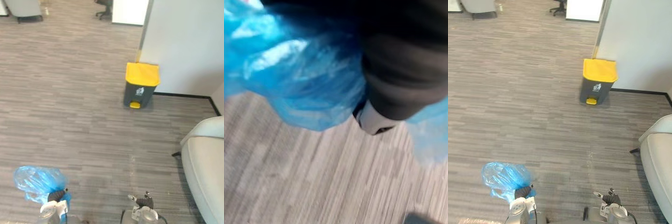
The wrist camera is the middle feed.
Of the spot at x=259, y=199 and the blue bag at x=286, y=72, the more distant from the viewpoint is the spot at x=259, y=199.
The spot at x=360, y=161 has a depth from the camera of 32.9 inches.
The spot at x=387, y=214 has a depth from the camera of 38.0 inches.
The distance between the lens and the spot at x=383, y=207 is 37.1 inches.
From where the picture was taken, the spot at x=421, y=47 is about 2.6 inches away.
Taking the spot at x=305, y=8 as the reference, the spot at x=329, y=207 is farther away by 26.3 inches.
